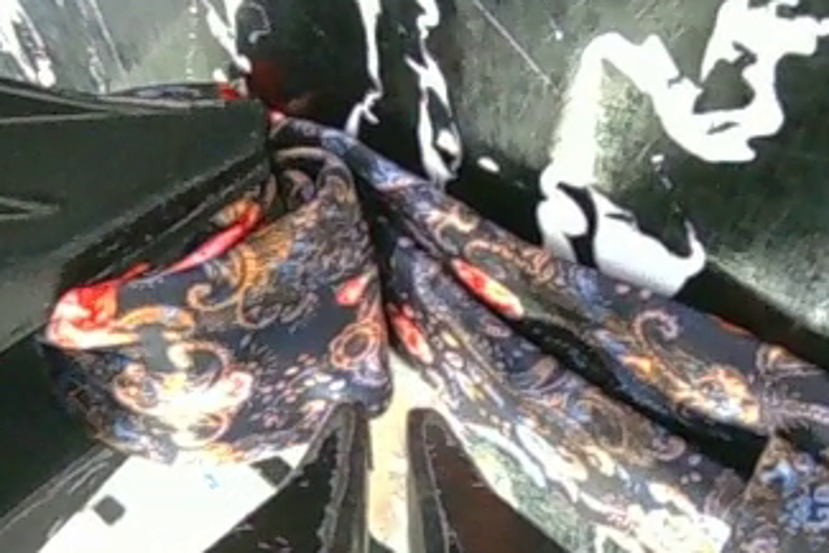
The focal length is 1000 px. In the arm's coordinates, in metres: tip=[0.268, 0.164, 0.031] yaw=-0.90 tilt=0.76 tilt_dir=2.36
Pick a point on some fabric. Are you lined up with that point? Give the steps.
Fabric: at (674, 447)
Going straight down, the gripper lands at: (452, 360)
Error right in the picture: about 0.037 m
Error up in the picture: about 0.019 m, ignoring height (the point only appears below the landing spot because of the viewpoint)
Picture right, in the arm's axes = (cos(yaw), sin(yaw)) = (cos(-0.90), sin(-0.90)) = (0.622, -0.783)
Picture up, in the arm's axes = (-sin(yaw), cos(yaw)) = (0.783, 0.622)
Move = error right * picture right + error up * picture up = 0.037 * (0.622, -0.783) + 0.019 * (0.783, 0.622) = (0.038, -0.017) m
New position = tip + move = (0.268, 0.164) + (0.038, -0.017) = (0.306, 0.147) m
Distance to move = sqrt(0.038^2 + (-0.017)^2) = 0.042 m
Lined up (within 0.02 m)? 0.042 >= 0.02, so no
